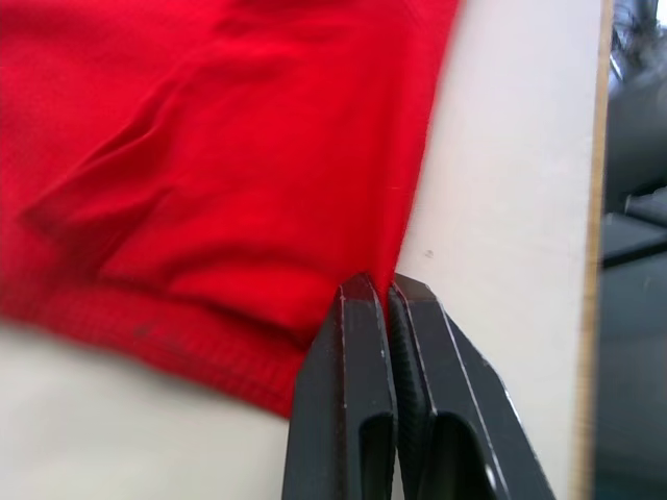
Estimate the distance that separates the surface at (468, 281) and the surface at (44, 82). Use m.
0.149
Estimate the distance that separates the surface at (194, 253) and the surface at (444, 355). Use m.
0.065
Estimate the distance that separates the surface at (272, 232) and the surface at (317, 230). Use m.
0.011
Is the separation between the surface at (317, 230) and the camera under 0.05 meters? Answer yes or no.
No.
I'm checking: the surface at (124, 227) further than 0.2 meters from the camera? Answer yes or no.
No.
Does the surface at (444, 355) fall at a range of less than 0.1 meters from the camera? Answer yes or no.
Yes.
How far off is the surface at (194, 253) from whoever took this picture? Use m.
0.101
